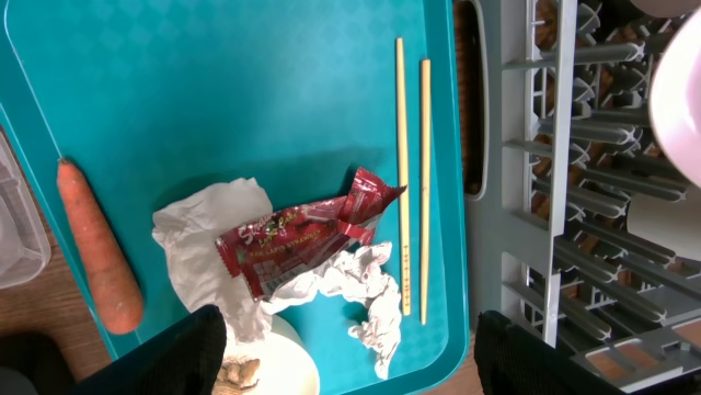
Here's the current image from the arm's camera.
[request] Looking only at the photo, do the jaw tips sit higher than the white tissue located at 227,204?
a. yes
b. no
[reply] b.
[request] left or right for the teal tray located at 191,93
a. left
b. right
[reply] a.
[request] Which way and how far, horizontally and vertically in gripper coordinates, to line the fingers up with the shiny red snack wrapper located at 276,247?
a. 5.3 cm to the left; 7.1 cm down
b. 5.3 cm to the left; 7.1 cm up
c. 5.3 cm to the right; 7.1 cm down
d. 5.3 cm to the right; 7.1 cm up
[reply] a.
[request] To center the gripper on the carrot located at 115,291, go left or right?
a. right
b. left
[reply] b.
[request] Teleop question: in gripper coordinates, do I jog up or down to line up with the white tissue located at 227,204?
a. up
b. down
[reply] b.
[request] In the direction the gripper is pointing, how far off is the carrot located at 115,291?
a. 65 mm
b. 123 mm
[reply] b.
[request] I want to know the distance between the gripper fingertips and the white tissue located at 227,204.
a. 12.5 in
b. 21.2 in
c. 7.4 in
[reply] c.
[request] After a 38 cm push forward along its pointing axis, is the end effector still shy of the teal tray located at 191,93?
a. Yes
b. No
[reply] b.
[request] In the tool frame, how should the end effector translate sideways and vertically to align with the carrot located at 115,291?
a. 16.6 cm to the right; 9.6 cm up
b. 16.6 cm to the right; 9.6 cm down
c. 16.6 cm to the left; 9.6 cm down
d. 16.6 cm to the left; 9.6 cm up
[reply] c.
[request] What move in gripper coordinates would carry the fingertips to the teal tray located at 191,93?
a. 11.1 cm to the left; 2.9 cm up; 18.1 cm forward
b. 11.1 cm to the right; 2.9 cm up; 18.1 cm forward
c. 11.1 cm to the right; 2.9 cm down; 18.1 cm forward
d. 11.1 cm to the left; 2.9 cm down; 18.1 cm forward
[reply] a.
